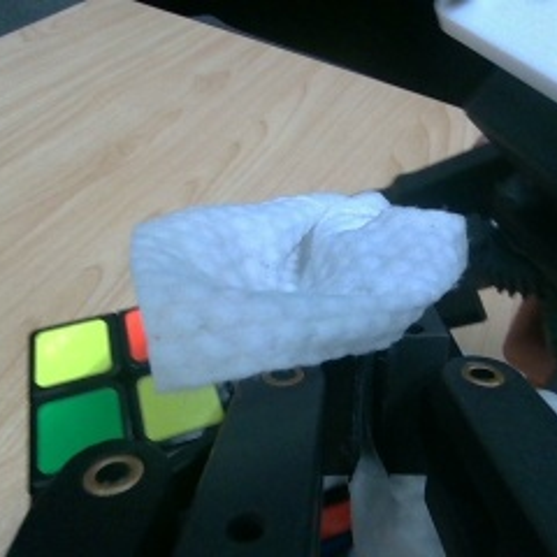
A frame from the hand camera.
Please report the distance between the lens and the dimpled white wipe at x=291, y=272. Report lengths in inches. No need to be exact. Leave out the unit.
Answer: 4
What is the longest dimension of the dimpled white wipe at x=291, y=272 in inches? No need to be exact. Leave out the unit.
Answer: 2
